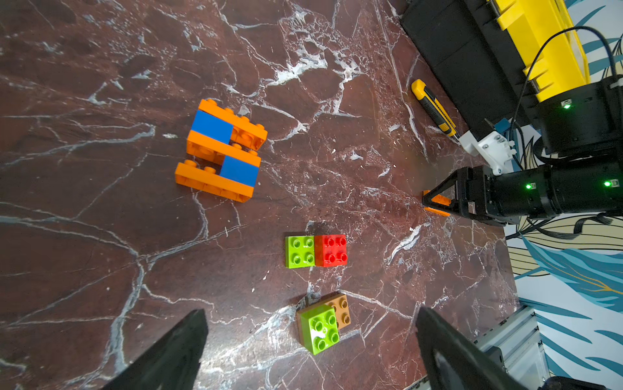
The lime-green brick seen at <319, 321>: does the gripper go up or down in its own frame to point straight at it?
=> down
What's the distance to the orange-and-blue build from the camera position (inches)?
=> 7.8 inches
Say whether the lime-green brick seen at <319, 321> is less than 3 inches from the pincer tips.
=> no
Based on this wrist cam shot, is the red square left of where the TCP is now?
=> no
